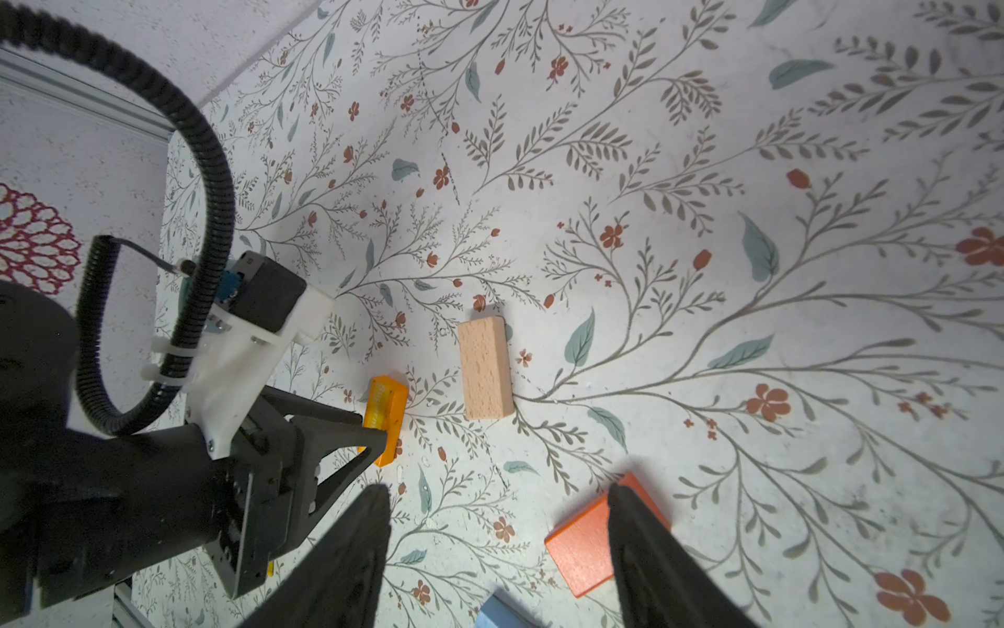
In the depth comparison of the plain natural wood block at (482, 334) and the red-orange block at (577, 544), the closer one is the red-orange block.
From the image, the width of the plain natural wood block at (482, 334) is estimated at 31 mm.
